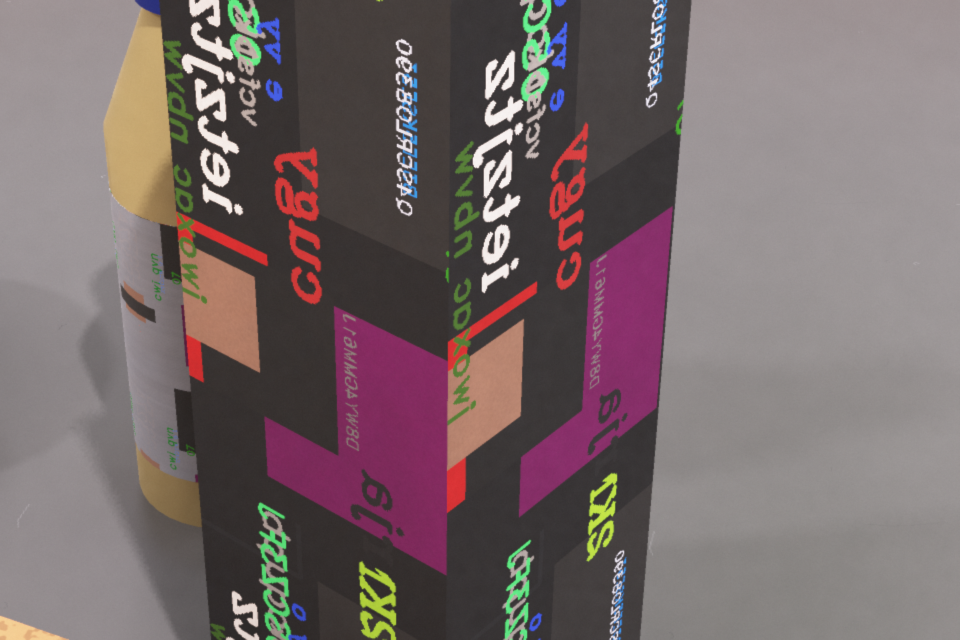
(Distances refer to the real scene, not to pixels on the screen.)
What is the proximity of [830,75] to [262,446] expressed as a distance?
15.64 inches

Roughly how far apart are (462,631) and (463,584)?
0.040ft

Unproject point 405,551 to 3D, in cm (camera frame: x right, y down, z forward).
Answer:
(-1.4, 4.5, 38.9)

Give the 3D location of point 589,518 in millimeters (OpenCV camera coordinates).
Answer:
(23, 42, 424)

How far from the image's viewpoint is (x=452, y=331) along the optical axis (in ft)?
1.159

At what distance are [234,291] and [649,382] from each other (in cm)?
9.1

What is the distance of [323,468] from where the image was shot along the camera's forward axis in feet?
1.294

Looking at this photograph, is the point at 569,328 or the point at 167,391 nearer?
the point at 569,328

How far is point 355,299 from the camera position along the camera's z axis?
365mm

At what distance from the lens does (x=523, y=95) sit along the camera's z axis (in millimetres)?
343

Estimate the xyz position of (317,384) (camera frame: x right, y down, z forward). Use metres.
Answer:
(-0.031, 0.012, 0.384)

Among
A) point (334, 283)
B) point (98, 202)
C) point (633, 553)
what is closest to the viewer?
point (334, 283)

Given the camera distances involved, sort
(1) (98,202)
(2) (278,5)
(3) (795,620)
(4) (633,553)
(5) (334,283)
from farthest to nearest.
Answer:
(1) (98,202) → (3) (795,620) → (4) (633,553) → (5) (334,283) → (2) (278,5)

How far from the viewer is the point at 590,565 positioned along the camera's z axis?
432 millimetres

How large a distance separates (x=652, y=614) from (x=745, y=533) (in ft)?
0.135

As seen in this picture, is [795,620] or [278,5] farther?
[795,620]

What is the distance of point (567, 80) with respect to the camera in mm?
353

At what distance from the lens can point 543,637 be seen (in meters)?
0.427

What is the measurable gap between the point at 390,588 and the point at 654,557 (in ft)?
0.449

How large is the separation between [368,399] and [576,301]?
4.4 centimetres

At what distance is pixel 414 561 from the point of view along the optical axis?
0.389m

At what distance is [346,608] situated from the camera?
0.411 meters
